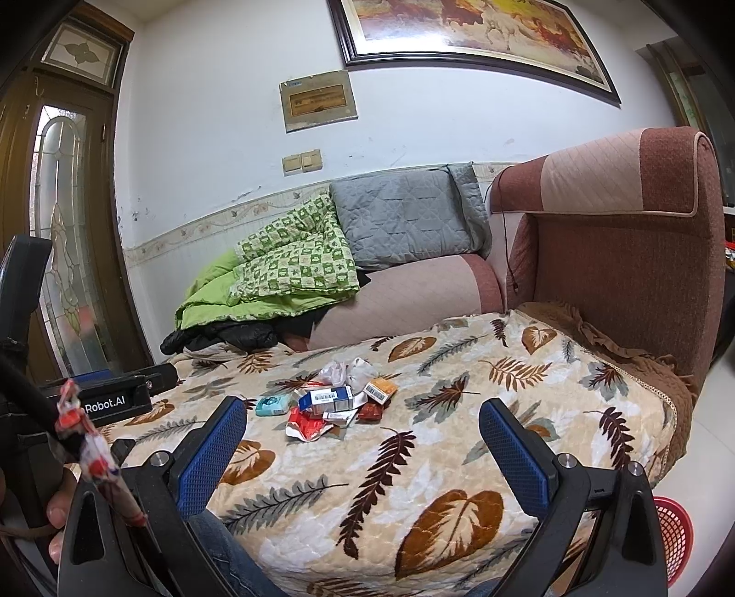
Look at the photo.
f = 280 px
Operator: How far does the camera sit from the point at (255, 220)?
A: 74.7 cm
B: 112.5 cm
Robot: B: 112.5 cm
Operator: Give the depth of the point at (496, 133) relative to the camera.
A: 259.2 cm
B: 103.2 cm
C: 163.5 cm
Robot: B: 103.2 cm
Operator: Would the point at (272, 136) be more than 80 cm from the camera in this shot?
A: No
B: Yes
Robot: B: Yes
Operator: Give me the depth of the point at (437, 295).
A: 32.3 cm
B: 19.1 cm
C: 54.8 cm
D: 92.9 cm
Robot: D: 92.9 cm
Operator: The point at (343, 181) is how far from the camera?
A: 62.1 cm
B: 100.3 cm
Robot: B: 100.3 cm
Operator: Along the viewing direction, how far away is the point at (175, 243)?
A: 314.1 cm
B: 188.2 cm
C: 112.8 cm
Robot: C: 112.8 cm
